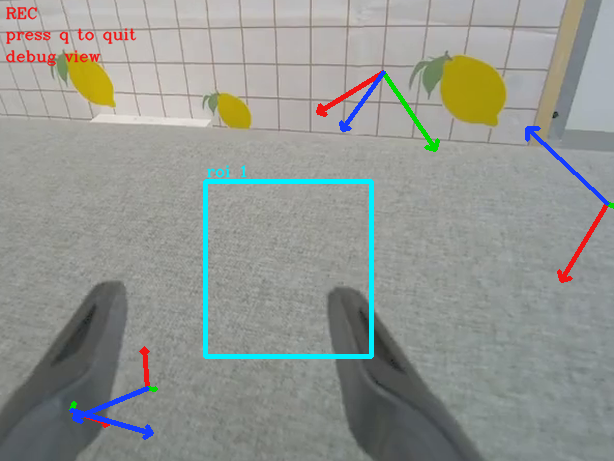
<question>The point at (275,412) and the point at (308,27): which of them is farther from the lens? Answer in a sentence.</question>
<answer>The point at (308,27) is deeper.</answer>
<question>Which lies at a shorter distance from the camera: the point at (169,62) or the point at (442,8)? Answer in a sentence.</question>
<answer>The nearer one is the point at (442,8).</answer>
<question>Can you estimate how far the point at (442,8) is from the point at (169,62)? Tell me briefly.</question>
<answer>Around 39.1 cm.</answer>
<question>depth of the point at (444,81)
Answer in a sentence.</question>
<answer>That's 72.1 cm.</answer>
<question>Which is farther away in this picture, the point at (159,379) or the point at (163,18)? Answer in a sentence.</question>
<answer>The point at (163,18) is the farther one.</answer>
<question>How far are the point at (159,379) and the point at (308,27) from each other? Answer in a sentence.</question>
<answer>It's about 66.8 cm.</answer>
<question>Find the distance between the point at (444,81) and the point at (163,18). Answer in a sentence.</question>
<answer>That's roughly 40.7 cm.</answer>
